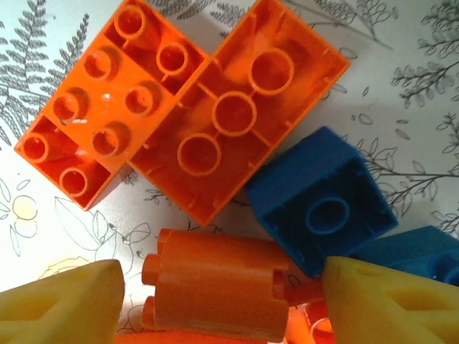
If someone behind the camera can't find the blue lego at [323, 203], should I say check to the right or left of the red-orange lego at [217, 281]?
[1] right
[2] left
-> 1
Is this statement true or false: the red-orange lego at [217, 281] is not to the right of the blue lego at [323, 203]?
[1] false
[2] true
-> 2
